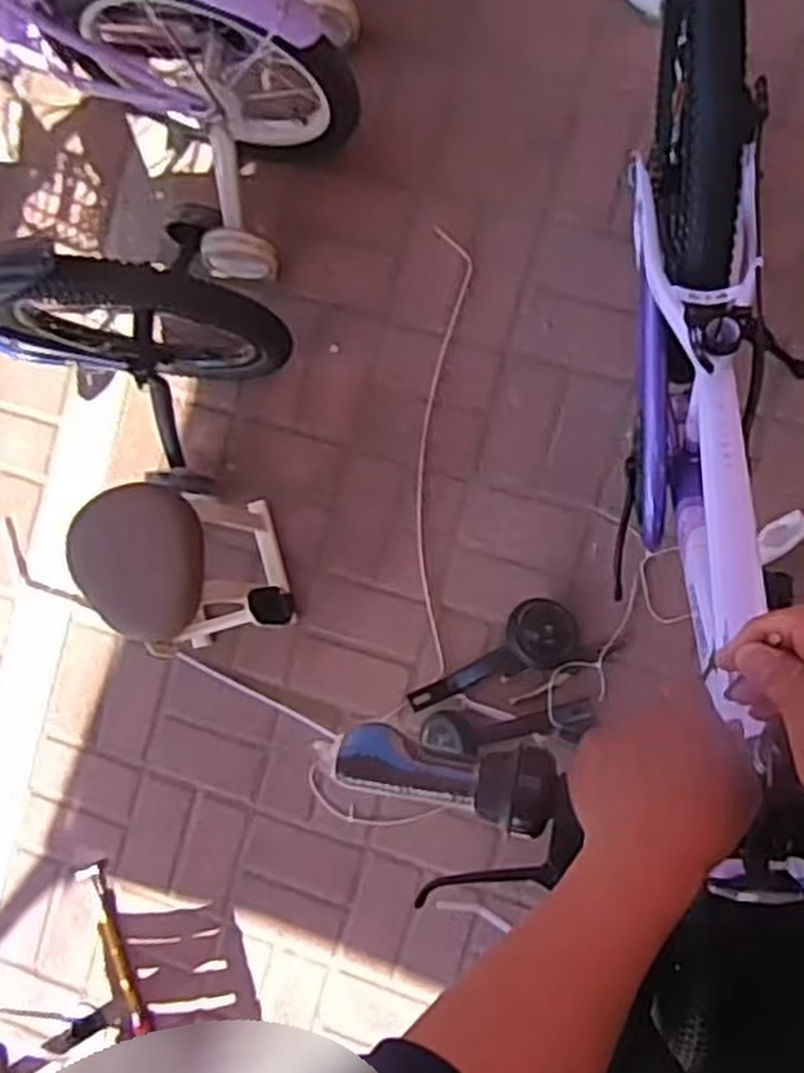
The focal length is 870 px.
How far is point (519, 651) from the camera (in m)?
1.26
